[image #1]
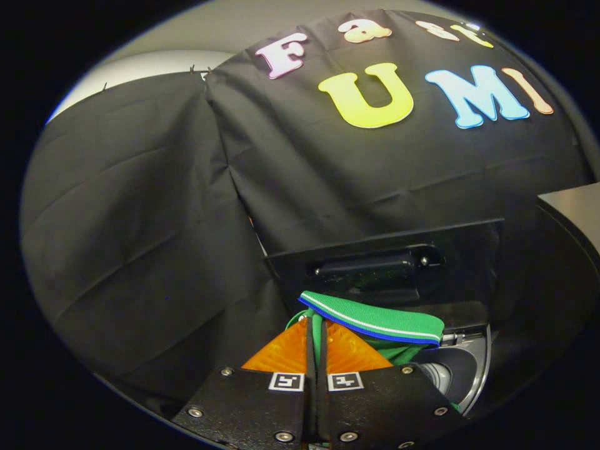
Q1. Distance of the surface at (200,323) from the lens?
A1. The camera sees the surface at (200,323) at a depth of 22.1 inches.

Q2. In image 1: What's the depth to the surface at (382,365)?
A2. The z-distance from the camera to the surface at (382,365) is 2.8 inches.

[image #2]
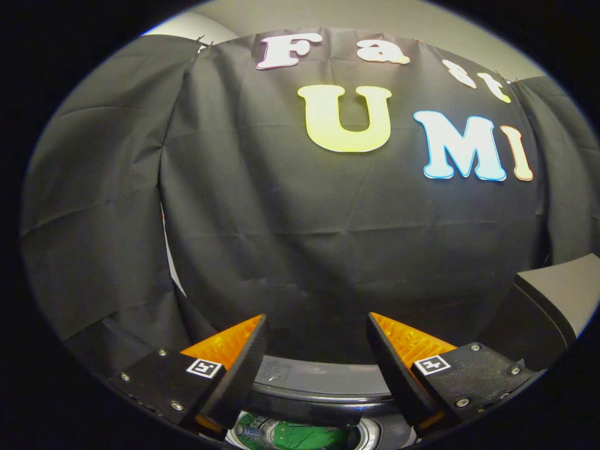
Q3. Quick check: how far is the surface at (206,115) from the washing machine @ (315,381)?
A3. distance from the surface at (206,115) to the washing machine @ (315,381) is roughly 31.2 inches

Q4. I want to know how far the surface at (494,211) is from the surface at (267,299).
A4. The direct distance between the surface at (494,211) and the surface at (267,299) works out to 33.4 inches.

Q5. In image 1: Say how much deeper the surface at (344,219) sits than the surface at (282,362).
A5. Taking the surface at (282,362) as the reference, the surface at (344,219) is farther away by 23.2 inches.

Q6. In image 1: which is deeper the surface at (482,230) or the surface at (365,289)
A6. Given the surface at (482,230) and the surface at (365,289), the farther one from the lens is the surface at (365,289).

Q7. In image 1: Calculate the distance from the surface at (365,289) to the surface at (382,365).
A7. The direct distance between the surface at (365,289) and the surface at (382,365) works out to 8.3 inches.

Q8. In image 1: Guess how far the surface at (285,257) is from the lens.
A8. The camera is separated from the surface at (285,257) by 13.3 inches.

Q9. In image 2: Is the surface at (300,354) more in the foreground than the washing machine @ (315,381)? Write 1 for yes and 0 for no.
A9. 0

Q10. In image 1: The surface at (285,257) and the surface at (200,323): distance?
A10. The direct distance between the surface at (285,257) and the surface at (200,323) works out to 19.8 inches.

